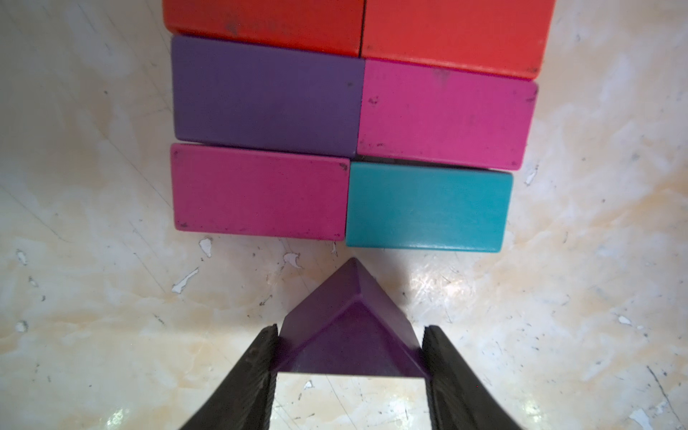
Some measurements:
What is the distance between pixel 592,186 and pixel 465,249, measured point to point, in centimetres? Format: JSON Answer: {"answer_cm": 6.7}
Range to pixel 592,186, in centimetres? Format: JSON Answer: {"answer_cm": 10.3}
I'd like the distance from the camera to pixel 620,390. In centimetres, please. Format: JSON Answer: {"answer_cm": 12.9}
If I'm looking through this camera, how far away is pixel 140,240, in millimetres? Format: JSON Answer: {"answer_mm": 97}
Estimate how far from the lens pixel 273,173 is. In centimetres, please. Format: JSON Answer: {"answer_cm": 8.0}
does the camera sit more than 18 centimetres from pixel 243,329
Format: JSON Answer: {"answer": false}
